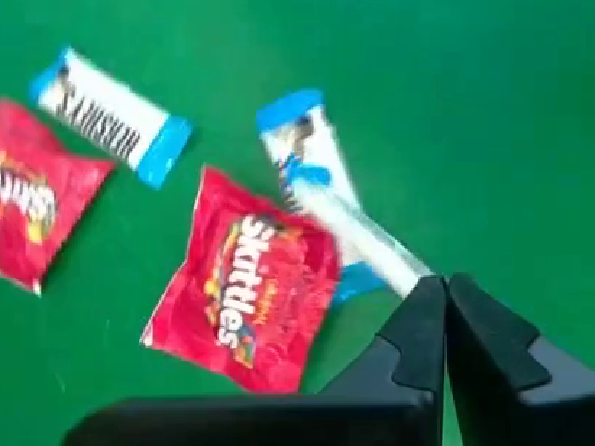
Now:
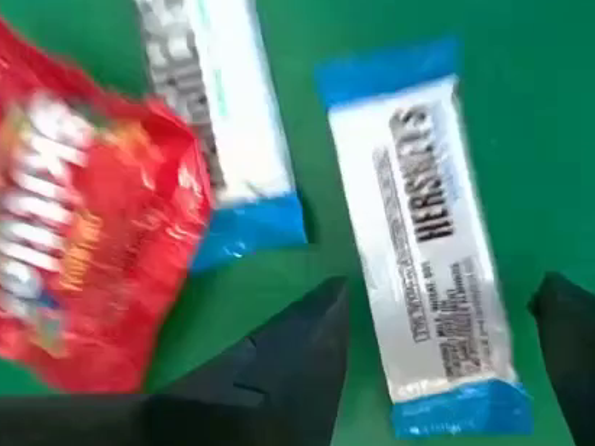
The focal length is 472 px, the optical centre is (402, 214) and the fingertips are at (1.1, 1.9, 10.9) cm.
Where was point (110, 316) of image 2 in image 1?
[282, 339]
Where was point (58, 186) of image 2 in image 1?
[255, 264]
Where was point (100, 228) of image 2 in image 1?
[277, 286]
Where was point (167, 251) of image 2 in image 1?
[315, 298]
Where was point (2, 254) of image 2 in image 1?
[223, 305]
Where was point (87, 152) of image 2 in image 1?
[271, 245]
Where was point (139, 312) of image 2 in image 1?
[299, 336]
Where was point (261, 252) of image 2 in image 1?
[365, 296]
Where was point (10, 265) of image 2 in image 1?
[228, 311]
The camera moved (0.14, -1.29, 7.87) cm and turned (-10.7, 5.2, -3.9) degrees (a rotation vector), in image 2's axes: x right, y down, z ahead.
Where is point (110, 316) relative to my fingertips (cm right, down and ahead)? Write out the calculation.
In image 1: (282, 339)
Lens distortion: small
With the camera's turn undone = (282, 339) rotated by (10.7, -5.2, 3.9) degrees = (234, 240)
Parallax in x = 234 − 110 = 124 px
Pixels from centre = 234 − 402 = -168 px
Depth = (focal length × move right − pixels from centre × move ahead) ÷ parallax = (472 × 0.14 − (-168) × 7.87) ÷ 124 = (66.08 − (-1322.16)) ÷ 124 = 1388.24 ÷ 124 = 11.2 cm
Right of the camera = (x − centre x) × depth ÷ focal length = (110 − 402) × 11.2 ÷ 472 = -6.9 cm
Down from the camera = (y − centre y) × depth ÷ focal length = (316 − 214) × 11.2 ÷ 472 = 2.4 cm
From the fingertips = (right, down, depth) − fingertips = (-6.9, 2.4, 11.2) − (1.1, 1.9, 10.9) = (-8.0, 0.5, 0.3) cm
Between the fingers? no
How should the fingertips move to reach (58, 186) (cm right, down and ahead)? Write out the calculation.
In image 1: (255, 264)
Lens distortion: small
With the camera's turn undone = (255, 264) rotated by (10.7, -5.2, 3.9) degrees = (206, 164)
Parallax in x = 206 − 58 = 148 px
Pixels from centre = 206 − 402 = -196 px
Depth = (focal length × move right − pixels from centre × move ahead) ÷ parallax = (472 × 0.14 − (-196) × 7.87) ÷ 148 = (66.08 − (-1542.52)) ÷ 148 = 1608.6 ÷ 148 = 10.9 cm
Right of the camera ≈ -8.1 cm
Down from the camera ≈ -0.7 cm
From the fingertips = (right, down, depth) − fingertips = (-8.1, -0.7, 10.9) − (1.1, 1.9, 10.9) = (-9.2, -2.6, 0.0) cm
Between the fingers? no
